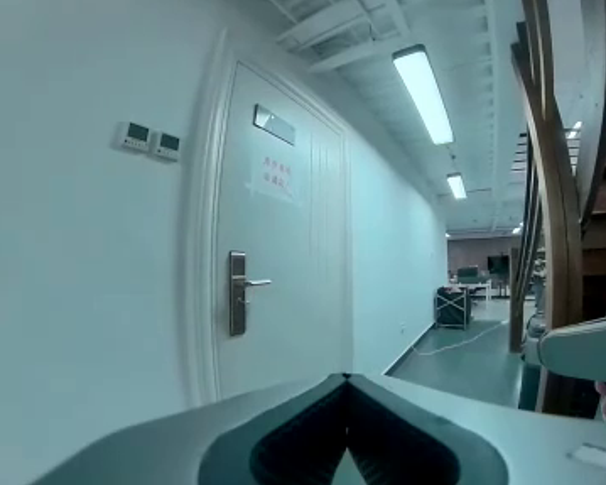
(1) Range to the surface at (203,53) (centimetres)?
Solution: 86.7
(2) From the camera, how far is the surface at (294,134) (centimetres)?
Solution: 128.7
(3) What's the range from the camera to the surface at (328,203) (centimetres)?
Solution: 148.7
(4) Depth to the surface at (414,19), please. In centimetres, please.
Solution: 114.1
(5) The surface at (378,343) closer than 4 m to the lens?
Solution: Yes.
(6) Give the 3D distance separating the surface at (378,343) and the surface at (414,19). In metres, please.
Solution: 2.315
